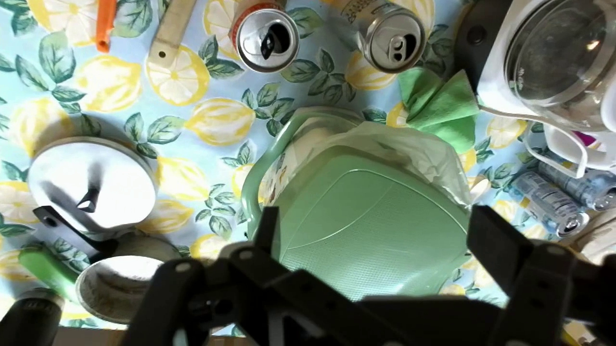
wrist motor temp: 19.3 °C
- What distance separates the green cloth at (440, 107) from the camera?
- 0.487 m
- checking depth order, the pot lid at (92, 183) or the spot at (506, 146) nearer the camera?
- The pot lid at (92, 183)
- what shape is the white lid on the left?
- It's round.
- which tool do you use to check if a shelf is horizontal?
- a spirit level
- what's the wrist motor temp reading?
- 19.3 °C
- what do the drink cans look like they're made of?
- metal, probably aluminum
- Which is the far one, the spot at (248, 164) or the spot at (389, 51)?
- The spot at (248, 164)
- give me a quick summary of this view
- A black gripper hangs over a lemon-print cloth cluttered with drink cans, a green bin-like container, a green cloth and some kitchen items.
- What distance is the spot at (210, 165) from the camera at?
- 0.515 m
